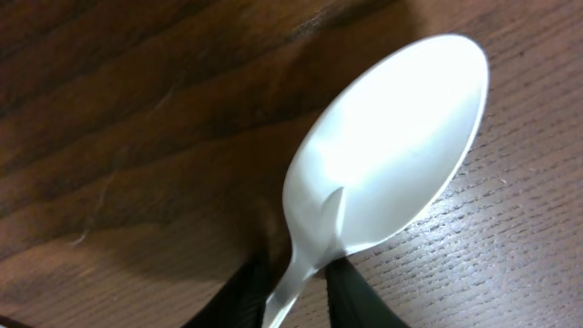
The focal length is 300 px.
(1) Need to know the nearer one: pixel (539,273) or pixel (351,193). Reply in plain English.
Solution: Pixel (351,193), it seems.
(2) Tell me whether pixel (8,252) is closer to the camera than pixel (393,93). Reply YES or NO.
Solution: NO.
(3) Estimate the distance between the camera and pixel (26,244). Measure in millimeters. Reply in plain English.
Solution: It's 89 mm away.
(4) Camera distance of pixel (470,177), in millimeters? Reply in plain English.
Solution: About 87 mm from the camera.
(5) Estimate the distance between the camera and pixel (116,229). Measure in millimeters. Reply in plain English.
Solution: 88 mm or so.
